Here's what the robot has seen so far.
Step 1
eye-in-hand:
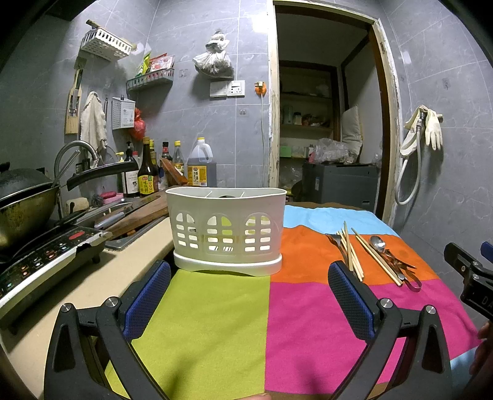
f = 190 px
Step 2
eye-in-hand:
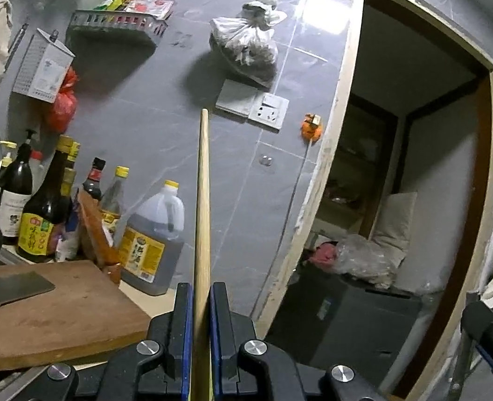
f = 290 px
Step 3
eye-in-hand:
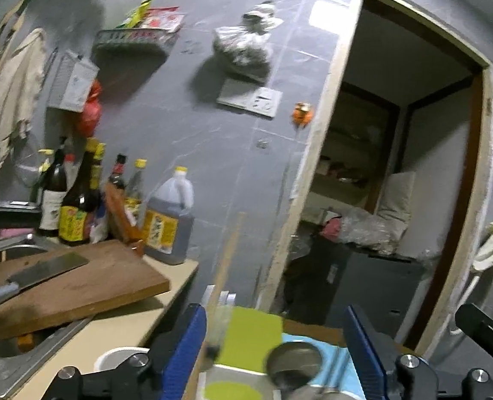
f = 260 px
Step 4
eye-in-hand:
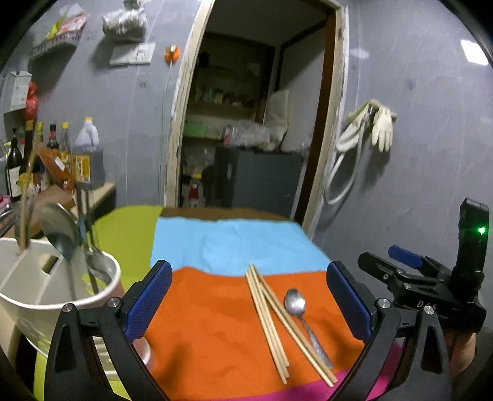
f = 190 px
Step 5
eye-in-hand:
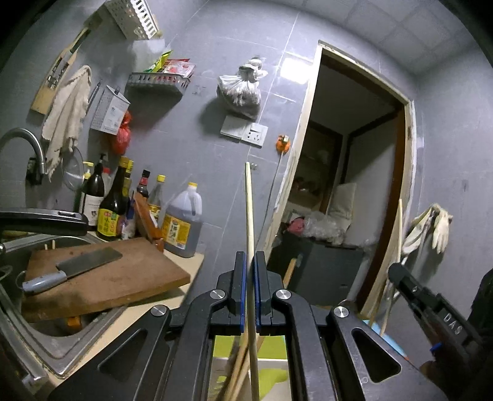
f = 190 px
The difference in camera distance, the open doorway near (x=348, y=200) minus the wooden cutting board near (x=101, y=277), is one hundred twenty-nine centimetres.
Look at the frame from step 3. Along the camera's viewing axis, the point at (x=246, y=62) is sixty-six centimetres out.
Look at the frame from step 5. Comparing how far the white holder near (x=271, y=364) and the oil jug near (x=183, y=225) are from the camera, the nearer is the white holder.
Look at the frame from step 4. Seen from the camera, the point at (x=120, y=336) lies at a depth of four centimetres.
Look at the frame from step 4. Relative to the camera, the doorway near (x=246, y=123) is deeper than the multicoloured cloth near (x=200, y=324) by one hundred five centimetres.
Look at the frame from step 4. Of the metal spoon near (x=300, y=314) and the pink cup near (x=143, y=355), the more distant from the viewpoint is the metal spoon.
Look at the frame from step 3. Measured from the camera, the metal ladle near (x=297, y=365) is fifteen centimetres away.
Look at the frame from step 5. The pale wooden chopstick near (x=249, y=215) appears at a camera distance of fourteen centimetres.
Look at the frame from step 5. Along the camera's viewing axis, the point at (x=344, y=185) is one hundred sixty-seven centimetres out.
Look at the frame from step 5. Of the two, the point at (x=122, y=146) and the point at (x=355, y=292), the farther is the point at (x=355, y=292).
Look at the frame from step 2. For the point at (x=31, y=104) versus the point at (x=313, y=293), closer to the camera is the point at (x=31, y=104).
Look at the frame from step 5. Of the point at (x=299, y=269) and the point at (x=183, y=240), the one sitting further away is the point at (x=299, y=269).
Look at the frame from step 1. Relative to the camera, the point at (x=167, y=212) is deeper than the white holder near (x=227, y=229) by twenty-four centimetres.
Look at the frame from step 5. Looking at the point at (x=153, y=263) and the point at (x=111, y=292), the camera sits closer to the point at (x=111, y=292).
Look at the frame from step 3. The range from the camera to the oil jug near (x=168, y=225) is sixty-five centimetres.
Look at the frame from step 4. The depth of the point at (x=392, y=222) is sixty-three centimetres.
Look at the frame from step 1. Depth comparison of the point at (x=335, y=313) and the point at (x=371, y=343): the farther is the point at (x=335, y=313).
